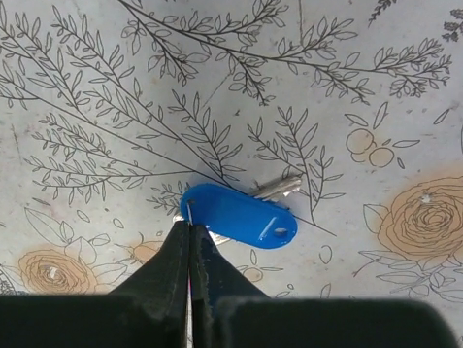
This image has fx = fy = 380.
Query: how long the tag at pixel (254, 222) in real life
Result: 4.7 centimetres
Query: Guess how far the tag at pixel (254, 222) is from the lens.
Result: 14.8 centimetres
